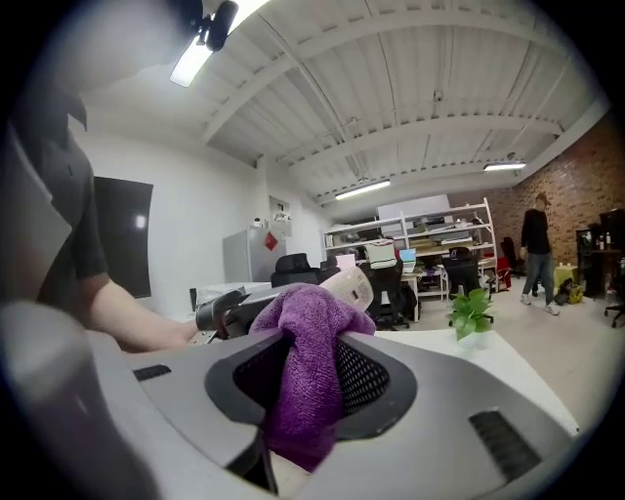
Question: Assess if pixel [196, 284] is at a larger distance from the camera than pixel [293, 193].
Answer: Nope.

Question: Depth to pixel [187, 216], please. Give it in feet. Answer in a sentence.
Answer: The distance between the camera and pixel [187, 216] comes out to 4.0 feet.

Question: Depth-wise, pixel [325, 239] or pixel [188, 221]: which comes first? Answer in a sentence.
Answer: When pixel [325, 239] and pixel [188, 221] are compared by distance to the camera, the closer is pixel [188, 221].

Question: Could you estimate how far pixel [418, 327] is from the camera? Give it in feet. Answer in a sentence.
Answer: The photo places pixel [418, 327] at a depth of 5.6 feet.

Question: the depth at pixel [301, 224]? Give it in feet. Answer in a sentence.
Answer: Measured from the camera, pixel [301, 224] is 9.1 feet away.

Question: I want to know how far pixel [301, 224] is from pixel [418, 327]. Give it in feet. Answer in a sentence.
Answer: A string stretched from pixel [301, 224] to pixel [418, 327] would measure 8.5 feet.

